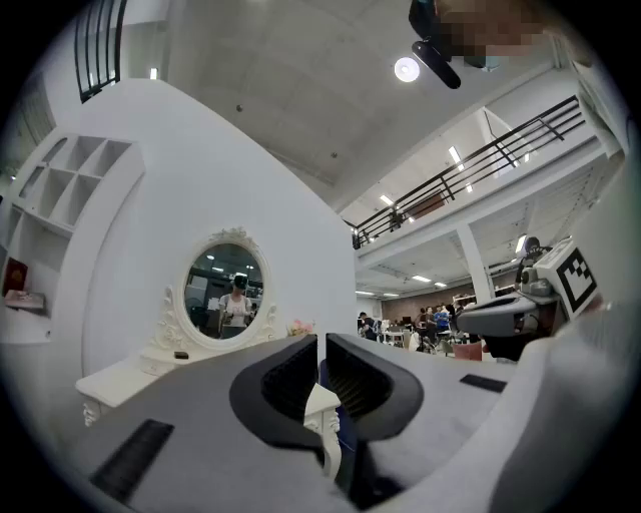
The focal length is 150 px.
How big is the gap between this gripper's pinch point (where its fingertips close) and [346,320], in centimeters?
119.6

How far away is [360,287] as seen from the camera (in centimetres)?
531.3

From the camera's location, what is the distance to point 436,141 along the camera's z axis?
9.598 ft

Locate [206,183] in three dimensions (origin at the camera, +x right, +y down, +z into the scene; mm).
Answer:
(-830, -529, 886)

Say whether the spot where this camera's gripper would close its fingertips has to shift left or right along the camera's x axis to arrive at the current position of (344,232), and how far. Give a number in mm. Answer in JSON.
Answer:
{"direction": "right", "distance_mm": 233}

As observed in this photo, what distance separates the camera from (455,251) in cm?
299.3

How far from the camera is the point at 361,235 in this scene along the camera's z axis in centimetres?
432.2

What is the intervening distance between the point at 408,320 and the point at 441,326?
1.603 m

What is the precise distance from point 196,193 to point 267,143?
4.428 meters

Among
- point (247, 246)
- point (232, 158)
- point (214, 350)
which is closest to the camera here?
point (214, 350)

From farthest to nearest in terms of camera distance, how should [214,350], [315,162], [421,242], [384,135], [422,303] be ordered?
1. [422,303]
2. [315,162]
3. [384,135]
4. [421,242]
5. [214,350]

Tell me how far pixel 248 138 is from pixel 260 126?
11.412 ft

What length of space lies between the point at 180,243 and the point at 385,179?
206.14 inches

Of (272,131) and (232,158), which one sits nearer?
(232,158)

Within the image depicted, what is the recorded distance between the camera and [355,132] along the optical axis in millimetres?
3508

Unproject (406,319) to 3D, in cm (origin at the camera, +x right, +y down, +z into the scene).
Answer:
(347.4, 256.6, 542.3)

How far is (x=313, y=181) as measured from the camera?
17.038 ft

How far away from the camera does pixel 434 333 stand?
144.54 inches

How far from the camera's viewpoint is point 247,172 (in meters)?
1.116

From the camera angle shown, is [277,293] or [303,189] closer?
[277,293]

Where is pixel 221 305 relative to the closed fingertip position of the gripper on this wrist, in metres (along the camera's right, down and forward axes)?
(-0.577, 0.228, 0.648)

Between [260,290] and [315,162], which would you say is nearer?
[260,290]

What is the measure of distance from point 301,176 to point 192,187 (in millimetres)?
4678

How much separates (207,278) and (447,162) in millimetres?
5992

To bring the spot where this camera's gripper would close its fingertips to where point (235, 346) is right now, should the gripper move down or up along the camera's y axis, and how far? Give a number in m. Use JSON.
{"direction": "down", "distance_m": 0.431}

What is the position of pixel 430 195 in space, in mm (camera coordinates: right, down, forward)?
(2404, -1330, 2771)

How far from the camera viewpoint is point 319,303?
1107 millimetres
